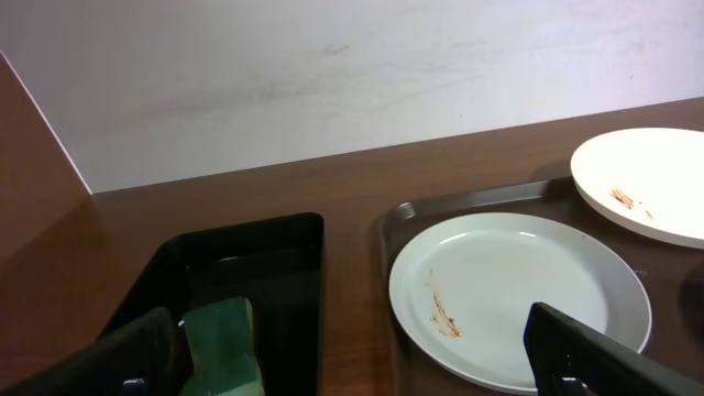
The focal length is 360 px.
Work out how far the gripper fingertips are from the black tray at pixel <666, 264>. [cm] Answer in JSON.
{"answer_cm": 33.3}
